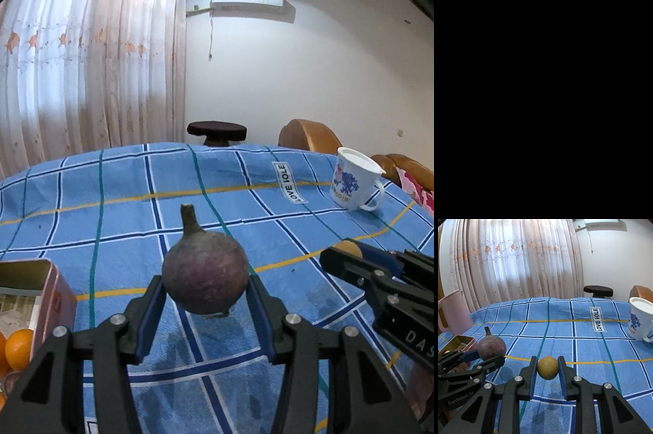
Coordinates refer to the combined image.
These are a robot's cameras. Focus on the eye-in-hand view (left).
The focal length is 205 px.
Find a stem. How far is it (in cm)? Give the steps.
Pixel: (189, 221)
Endpoints: (190, 204), (193, 233)
Size in pixels = √((193 - 190)² + (233 - 204)²) = 29 px
Actual size ≈ 1.5 cm
Distance from the camera = focal length × actual size / size in pixels = 205 × 1.5 / 29 = 10.6 cm
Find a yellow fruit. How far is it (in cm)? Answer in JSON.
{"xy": [349, 249], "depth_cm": 11.9}
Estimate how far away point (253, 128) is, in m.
2.183
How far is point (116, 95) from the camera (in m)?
1.087
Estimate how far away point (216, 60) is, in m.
1.765
